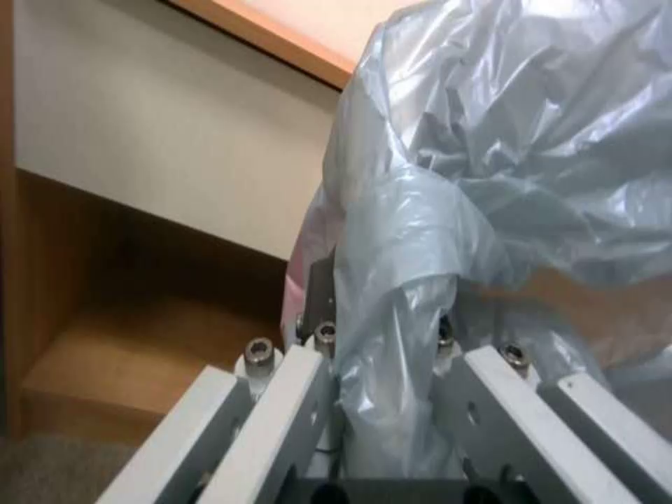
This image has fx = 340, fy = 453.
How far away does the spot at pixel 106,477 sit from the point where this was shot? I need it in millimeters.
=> 444 mm
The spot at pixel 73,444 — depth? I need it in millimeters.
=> 454 mm
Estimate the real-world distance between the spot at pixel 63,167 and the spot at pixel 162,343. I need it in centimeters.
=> 28 cm
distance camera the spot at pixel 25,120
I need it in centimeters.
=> 29 cm
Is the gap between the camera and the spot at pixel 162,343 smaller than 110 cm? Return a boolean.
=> True
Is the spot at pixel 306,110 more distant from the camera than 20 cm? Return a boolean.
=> True
